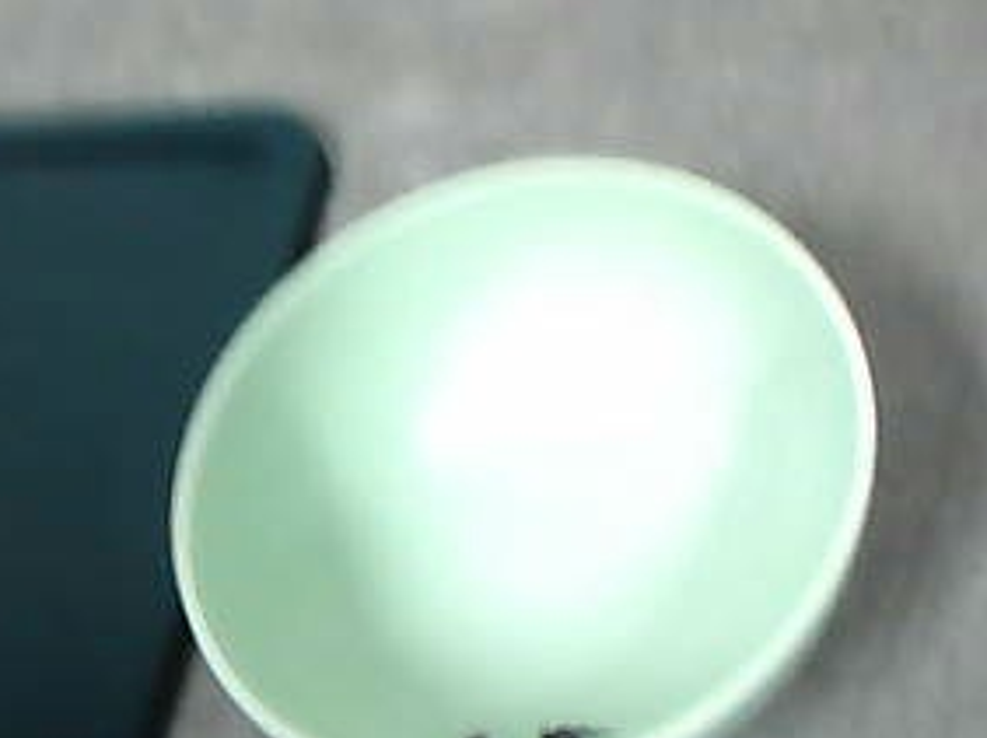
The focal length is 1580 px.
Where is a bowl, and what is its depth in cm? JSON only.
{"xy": [530, 456], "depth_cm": 36.7}
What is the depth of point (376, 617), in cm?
35.1
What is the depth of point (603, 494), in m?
0.355
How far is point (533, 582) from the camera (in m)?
0.349
